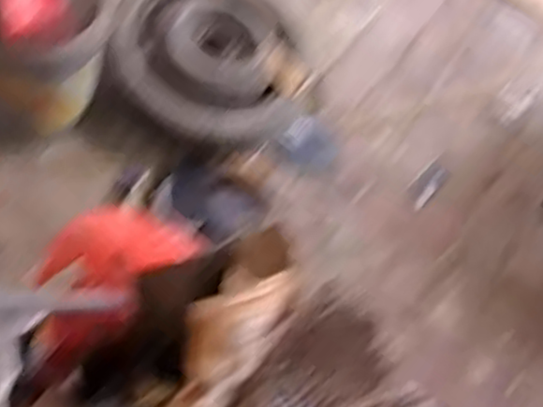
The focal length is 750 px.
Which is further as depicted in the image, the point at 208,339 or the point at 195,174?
the point at 195,174

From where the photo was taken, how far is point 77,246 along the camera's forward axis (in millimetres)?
765

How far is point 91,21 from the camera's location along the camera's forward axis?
1278 millimetres

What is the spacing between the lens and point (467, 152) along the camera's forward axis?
1.761 m

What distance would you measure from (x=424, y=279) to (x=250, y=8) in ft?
2.253

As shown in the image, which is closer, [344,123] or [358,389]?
[358,389]

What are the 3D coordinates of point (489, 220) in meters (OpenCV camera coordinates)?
(0.471, 0.035, 1.711)

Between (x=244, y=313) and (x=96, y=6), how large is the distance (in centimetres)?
80.5

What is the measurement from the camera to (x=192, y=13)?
1.600 meters

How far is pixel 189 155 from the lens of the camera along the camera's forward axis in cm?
159.8

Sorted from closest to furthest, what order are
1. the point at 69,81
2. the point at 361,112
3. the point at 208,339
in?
1. the point at 208,339
2. the point at 69,81
3. the point at 361,112

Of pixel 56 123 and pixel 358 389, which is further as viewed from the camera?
pixel 56 123

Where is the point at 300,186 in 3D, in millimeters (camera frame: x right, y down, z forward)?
(62, -37, 1650)

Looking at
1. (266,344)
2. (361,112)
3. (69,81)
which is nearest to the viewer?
(266,344)

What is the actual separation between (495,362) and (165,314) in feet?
3.188

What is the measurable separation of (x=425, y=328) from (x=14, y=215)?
0.872 meters

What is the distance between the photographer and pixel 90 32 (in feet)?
4.219

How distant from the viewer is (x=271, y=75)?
161.4 cm

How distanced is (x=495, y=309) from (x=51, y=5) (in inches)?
42.51

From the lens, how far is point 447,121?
5.894ft

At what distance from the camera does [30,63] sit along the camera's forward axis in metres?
1.288

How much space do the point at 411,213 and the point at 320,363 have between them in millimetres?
857

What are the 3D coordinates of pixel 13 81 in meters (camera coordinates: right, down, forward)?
(-0.479, -0.226, 1.338)
